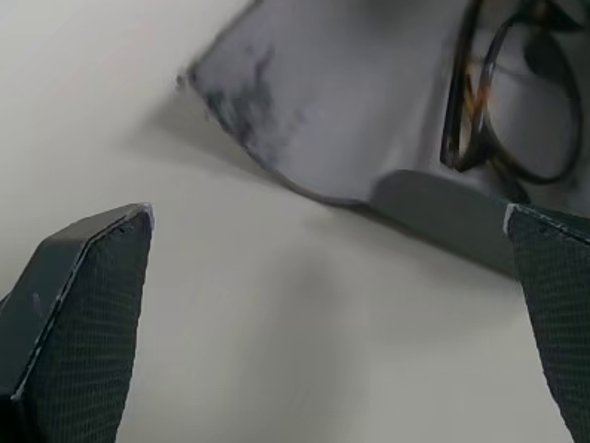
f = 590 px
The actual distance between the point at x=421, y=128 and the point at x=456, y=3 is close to 2.5 inches.
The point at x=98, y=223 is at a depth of 3.4 inches.
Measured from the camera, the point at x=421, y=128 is 7.7 inches away.
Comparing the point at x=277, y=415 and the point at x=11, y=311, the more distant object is the point at x=277, y=415.
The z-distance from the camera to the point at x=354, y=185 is 7.1 inches.
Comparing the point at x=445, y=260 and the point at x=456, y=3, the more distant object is the point at x=456, y=3.
